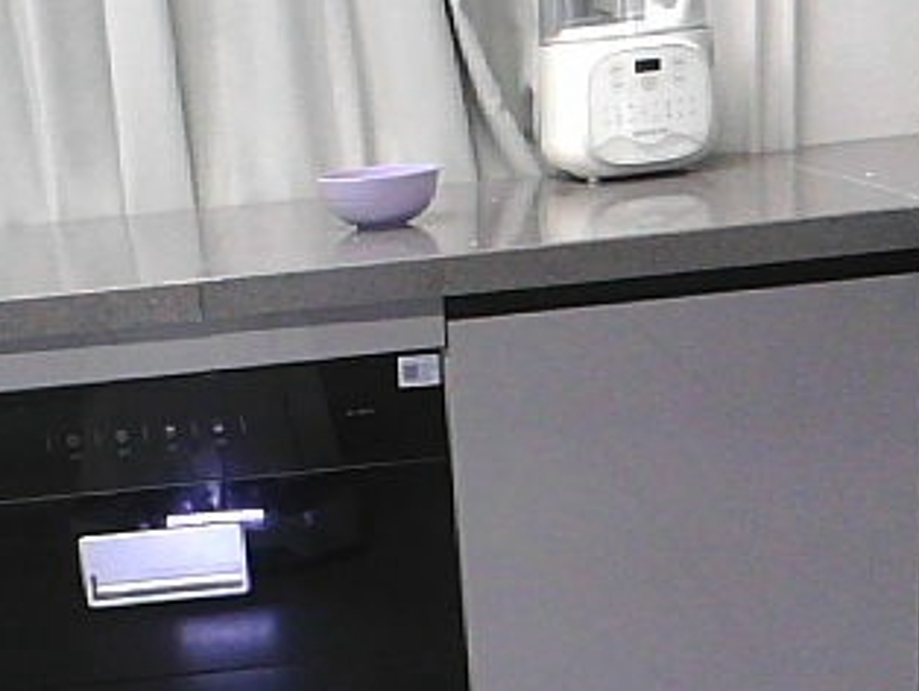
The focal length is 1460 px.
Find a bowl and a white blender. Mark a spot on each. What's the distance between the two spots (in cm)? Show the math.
Bowl: pixel (379, 197), depth ≈ 156.0 cm
White blender: pixel (624, 36), depth ≈ 167.3 cm
Difference across the image ≈ 34.7 cm
Depth difference = 167.3 − 156.0 = 11.3 cm
Total distance = √(difference across the image² + depth difference²) = √(34.7² + 11.3²) = 36.5 cm
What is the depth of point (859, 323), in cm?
140.9
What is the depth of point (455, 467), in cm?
141.1
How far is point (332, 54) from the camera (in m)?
1.95
